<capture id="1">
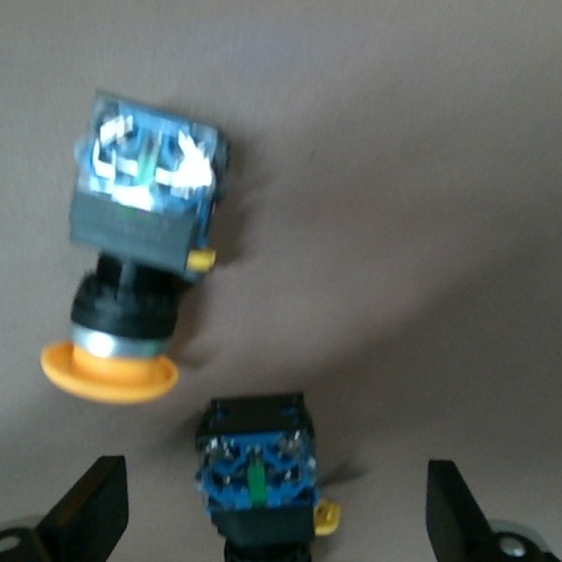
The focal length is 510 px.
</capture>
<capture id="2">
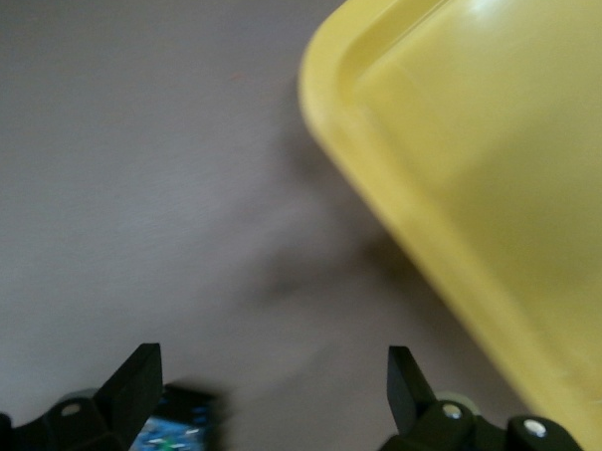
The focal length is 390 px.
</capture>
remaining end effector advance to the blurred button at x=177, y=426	28 mm
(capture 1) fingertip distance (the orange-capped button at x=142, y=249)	82 mm
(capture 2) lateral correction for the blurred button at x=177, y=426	left
